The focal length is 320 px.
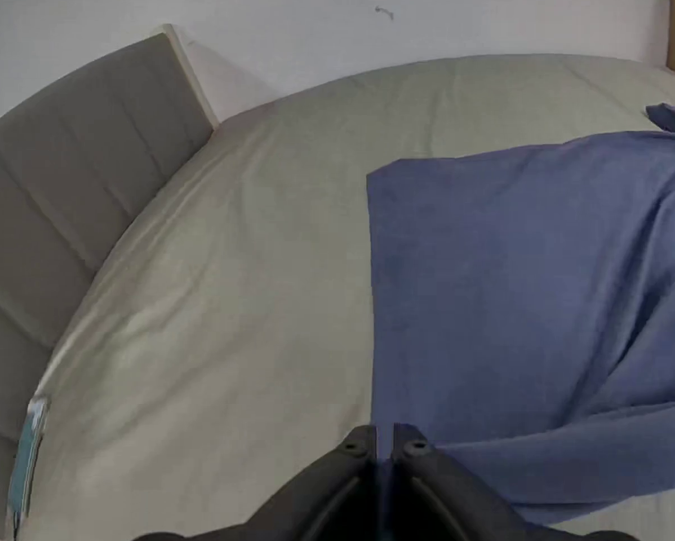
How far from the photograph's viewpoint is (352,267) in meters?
0.264

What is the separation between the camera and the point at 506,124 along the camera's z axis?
36.7 centimetres

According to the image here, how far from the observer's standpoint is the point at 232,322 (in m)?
0.266

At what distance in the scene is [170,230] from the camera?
1.487 ft

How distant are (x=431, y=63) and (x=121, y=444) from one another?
0.959m

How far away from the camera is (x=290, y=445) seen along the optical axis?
0.578ft

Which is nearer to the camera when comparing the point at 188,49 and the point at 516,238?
the point at 516,238

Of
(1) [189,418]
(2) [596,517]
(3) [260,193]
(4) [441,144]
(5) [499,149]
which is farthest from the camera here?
(3) [260,193]

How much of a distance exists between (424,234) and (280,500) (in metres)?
0.226

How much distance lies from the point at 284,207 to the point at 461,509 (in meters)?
0.351

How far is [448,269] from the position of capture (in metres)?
0.220

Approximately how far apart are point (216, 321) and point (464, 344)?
0.689ft

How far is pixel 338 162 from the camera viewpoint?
16.13 inches

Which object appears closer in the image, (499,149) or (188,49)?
(499,149)

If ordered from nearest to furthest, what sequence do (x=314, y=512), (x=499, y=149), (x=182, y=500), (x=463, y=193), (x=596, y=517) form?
(x=314, y=512) < (x=596, y=517) < (x=182, y=500) < (x=463, y=193) < (x=499, y=149)

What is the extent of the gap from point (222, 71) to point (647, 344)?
3.654 feet

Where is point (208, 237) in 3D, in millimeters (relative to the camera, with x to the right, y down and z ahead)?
(-163, -43, 387)

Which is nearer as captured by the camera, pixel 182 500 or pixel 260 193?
pixel 182 500

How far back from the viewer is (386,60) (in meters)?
0.784

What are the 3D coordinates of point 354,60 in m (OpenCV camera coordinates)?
(0.030, -0.600, 0.797)

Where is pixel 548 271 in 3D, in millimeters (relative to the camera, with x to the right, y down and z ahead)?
(140, -2, 183)

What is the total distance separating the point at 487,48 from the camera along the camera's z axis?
27.61 inches

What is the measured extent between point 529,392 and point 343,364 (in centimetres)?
11.6
